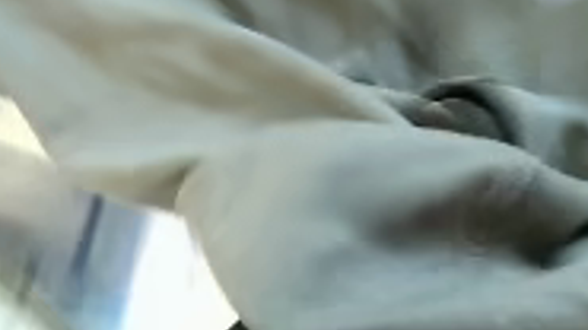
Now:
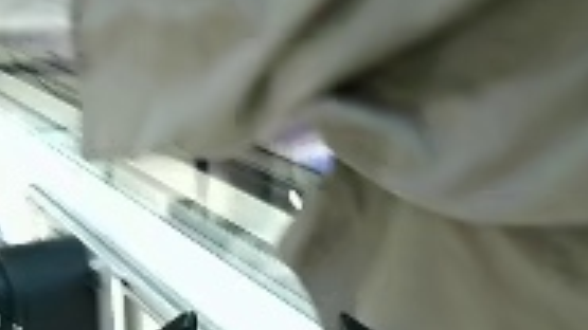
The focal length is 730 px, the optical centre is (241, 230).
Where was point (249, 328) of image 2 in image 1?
out of view
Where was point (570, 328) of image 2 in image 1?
out of view
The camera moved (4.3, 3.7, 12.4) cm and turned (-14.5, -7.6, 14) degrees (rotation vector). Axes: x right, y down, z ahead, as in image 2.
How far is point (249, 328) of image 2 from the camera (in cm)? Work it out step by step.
In image 1: out of view, so can't triangulate
Estimated depth ≈ 45.5 cm
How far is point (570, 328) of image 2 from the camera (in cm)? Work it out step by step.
In image 1: out of view, so can't triangulate
Estimated depth ≈ 26.2 cm
